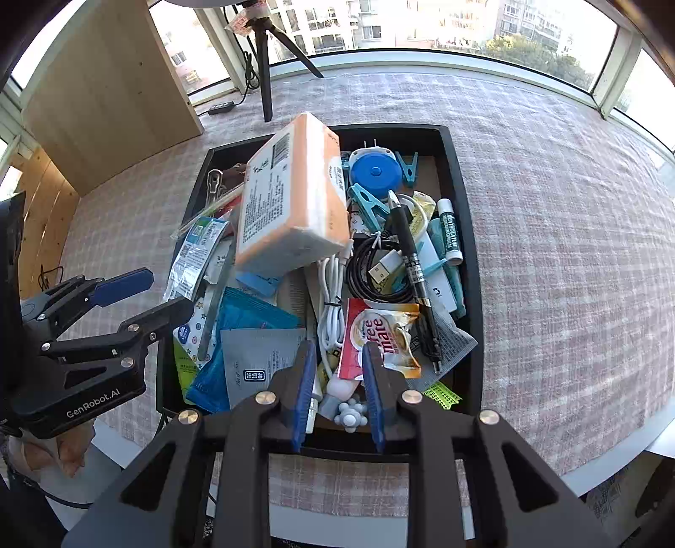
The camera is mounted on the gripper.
<question>What is the distance between the camera and the spot at pixel [401, 482]? A rough figure will do.</question>
<answer>roughly 201 mm</answer>
<question>Which of these two is further from the camera: the spot at pixel [532, 379], the spot at pixel [381, 124]?</question>
<answer>the spot at pixel [381, 124]</answer>
<question>Would you say the spot at pixel [481, 344] lies more than 120 mm from where the camera is? Answer yes or no.</question>
<answer>yes</answer>
<question>depth of the spot at pixel [403, 192]
A rough figure will do.</question>
<answer>roughly 281 mm</answer>
<question>Give me the depth of the spot at pixel [331, 306]. A rough figure will do.</question>
<answer>roughly 190 mm</answer>
